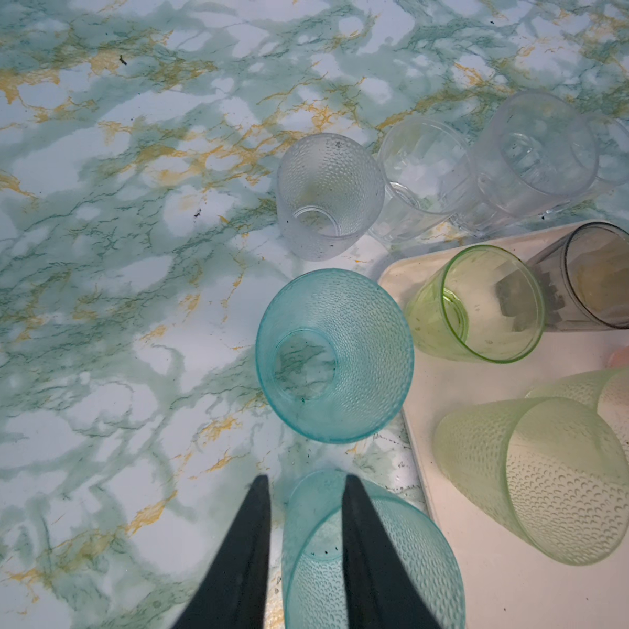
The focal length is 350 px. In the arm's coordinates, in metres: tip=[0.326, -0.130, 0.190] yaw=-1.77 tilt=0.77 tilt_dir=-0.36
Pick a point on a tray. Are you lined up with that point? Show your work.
Tray: pixel (596, 594)
Spot straight below the gripper: (264, 436)
Error right in the image ~ 0.254 m
Error up in the image ~ -0.112 m
Image right, in the arm's axes = (cos(yaw), sin(yaw)) = (cos(-1.77), sin(-1.77)) = (-0.198, -0.980)
Image up, in the arm's axes = (-sin(yaw), cos(yaw)) = (0.980, -0.198)
Move = error right * image right + error up * image up = 0.254 * (-0.198, -0.980) + (-0.112) * (0.980, -0.198) = (-0.160, -0.227) m
Target = tip + move = (0.326, -0.130) + (-0.160, -0.227) = (0.166, -0.357) m
Distance to move = sqrt((-0.160)**2 + (-0.227)**2) = 0.278 m
Lined up (within 0.02 m)? 0.278 >= 0.02, so no
